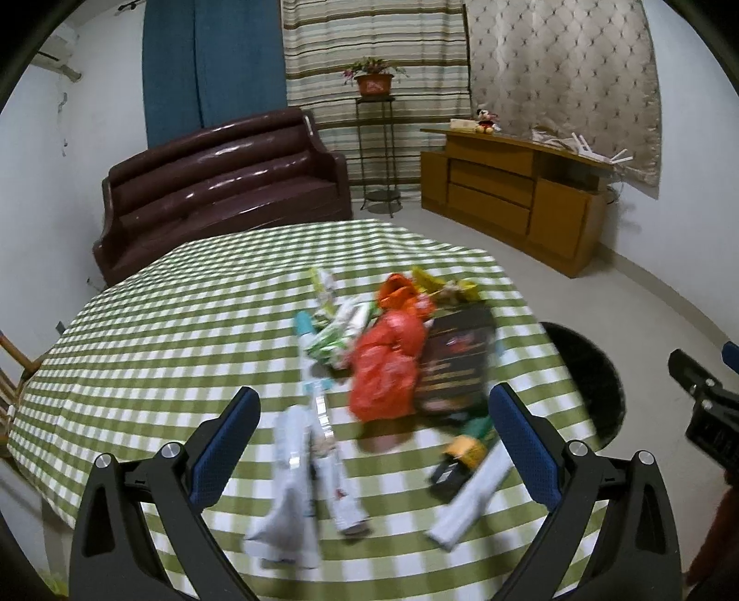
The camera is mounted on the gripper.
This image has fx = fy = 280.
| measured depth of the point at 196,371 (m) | 0.206 |
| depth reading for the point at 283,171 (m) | 1.720 |
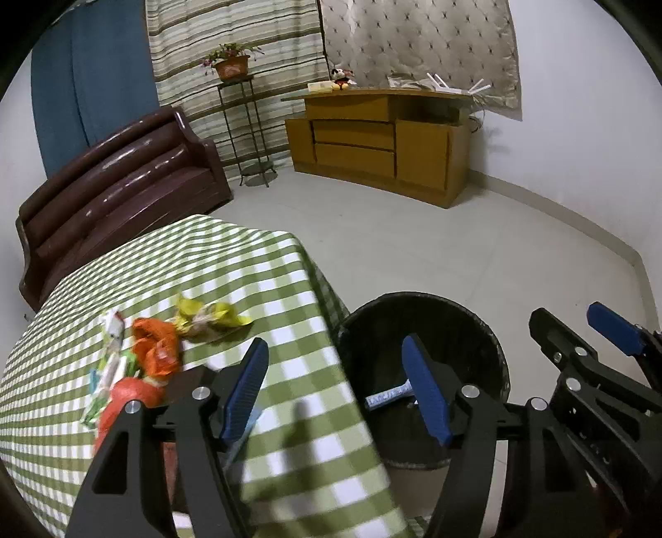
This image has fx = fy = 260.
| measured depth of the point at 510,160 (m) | 1.102 |
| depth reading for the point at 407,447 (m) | 0.220 |
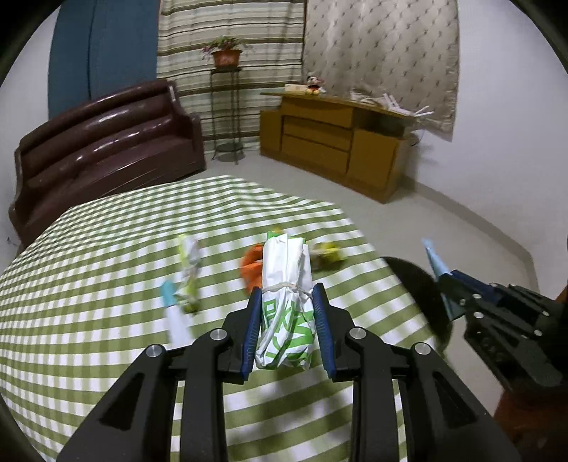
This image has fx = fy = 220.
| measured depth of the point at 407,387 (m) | 0.056 |
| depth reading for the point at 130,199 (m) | 0.344 |
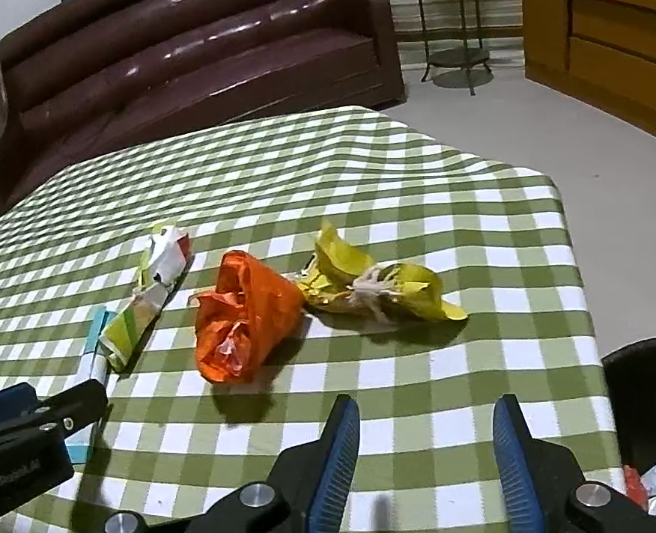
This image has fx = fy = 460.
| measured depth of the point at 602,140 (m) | 1.195 |
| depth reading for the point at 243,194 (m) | 0.306 |
